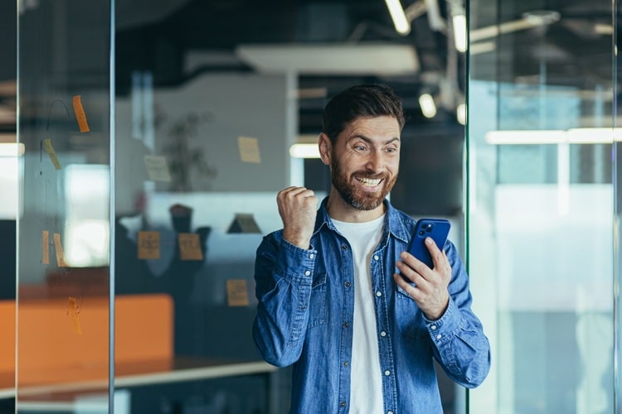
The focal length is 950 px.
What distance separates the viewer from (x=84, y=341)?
7.95 feet

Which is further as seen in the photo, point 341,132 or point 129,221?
point 129,221

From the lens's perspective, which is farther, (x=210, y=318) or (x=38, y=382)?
(x=210, y=318)

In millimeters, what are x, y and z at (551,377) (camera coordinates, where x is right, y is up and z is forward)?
(854, -604, 3373)

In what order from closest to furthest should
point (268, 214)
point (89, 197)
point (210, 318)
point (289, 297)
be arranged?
point (289, 297)
point (89, 197)
point (268, 214)
point (210, 318)

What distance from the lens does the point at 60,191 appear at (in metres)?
2.51

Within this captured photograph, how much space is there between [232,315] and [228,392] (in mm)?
480

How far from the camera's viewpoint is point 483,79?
3.20 m

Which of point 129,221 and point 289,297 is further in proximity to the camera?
point 129,221

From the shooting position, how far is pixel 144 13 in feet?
26.1

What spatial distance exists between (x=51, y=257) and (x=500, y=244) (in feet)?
5.20

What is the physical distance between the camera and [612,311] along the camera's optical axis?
10.6 ft

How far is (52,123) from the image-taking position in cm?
261

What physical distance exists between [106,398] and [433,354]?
84cm

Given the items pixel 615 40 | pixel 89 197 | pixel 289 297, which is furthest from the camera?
pixel 615 40

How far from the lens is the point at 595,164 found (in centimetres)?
329

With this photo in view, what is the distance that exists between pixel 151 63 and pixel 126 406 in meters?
3.93

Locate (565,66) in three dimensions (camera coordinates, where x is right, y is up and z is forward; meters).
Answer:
(0.92, 0.51, 3.43)

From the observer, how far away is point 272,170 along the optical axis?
543 cm

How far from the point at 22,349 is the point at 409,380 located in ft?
4.59

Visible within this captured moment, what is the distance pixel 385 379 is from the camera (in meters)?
1.84

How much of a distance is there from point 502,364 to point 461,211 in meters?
4.36

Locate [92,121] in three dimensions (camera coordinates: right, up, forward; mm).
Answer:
(-525, 206, 2287)
